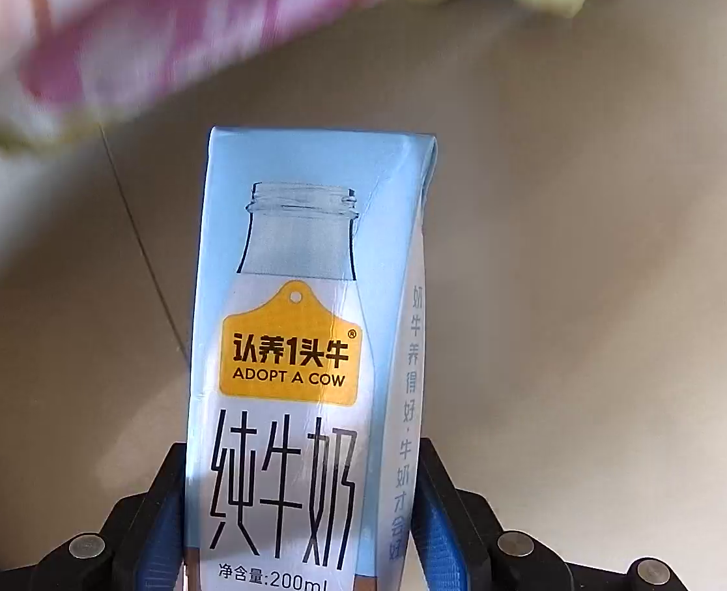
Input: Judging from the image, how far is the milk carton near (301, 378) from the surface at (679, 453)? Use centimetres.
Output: 15
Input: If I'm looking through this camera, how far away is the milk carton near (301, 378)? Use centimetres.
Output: 9
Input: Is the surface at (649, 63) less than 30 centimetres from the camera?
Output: yes
